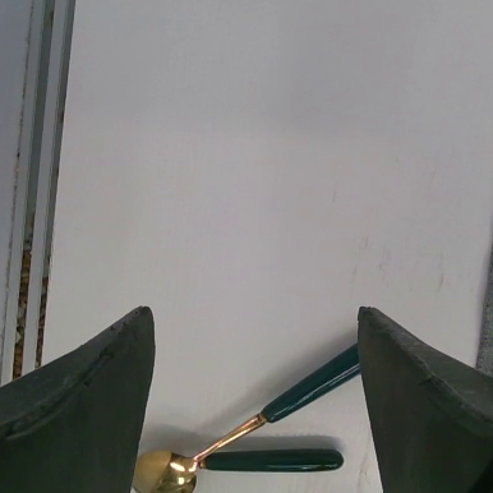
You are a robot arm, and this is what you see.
Question: I need to know whether the gold spoon at x=165, y=474 is less than 170 mm from the hand's fingertips.
Answer: nope

